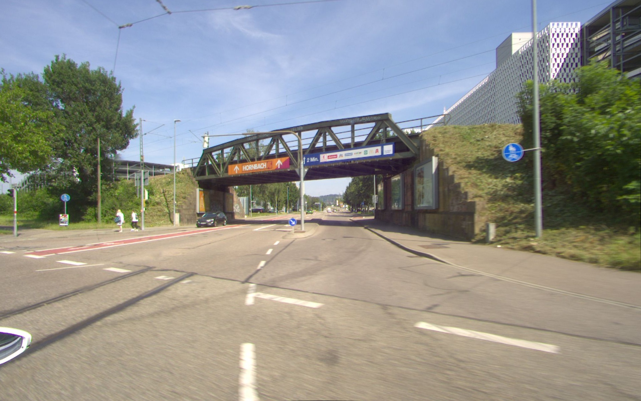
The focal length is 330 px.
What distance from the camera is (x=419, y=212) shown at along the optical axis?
71.7ft

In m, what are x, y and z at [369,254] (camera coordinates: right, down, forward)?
(1.70, 1.60, 11.43)

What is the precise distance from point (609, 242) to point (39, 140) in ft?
117

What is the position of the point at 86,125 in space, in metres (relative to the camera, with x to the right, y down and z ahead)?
(-24.00, -8.00, 33.58)

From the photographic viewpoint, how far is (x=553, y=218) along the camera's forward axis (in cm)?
1198

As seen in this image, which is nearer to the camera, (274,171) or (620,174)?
(620,174)

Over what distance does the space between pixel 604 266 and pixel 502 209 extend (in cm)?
555

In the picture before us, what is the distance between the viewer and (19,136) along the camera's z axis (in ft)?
87.9

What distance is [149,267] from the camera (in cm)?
900

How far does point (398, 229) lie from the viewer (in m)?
23.3

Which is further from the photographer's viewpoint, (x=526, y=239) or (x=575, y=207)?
(x=575, y=207)

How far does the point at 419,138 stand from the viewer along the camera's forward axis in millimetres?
21737

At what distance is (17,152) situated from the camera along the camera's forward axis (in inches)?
1020

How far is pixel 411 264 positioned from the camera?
30.6 feet

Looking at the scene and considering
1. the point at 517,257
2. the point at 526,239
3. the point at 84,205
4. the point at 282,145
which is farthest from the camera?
the point at 84,205

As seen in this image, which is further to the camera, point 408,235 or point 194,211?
point 194,211

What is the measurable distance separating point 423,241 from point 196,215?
1196 inches

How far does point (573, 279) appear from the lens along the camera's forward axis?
23.2ft

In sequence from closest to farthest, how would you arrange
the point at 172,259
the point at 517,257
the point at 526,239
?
the point at 517,257 < the point at 172,259 < the point at 526,239

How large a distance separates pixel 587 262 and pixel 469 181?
6.98 meters

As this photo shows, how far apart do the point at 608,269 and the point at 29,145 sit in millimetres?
35861

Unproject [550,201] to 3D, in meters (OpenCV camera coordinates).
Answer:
(8.90, -0.18, 12.69)

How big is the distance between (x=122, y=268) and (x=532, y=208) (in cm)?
1421
